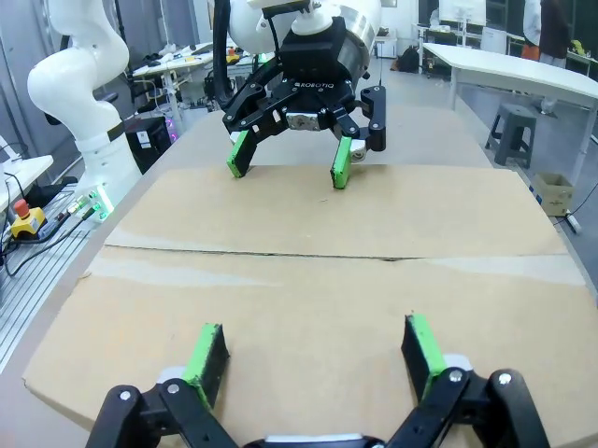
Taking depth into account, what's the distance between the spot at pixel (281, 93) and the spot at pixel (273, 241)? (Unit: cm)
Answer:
Roughly 15.1 cm
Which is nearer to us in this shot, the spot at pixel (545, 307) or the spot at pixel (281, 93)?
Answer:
The spot at pixel (545, 307)
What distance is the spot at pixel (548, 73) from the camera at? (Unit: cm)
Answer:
Roughly 117.7 cm
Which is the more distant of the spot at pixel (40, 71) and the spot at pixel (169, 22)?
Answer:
The spot at pixel (169, 22)
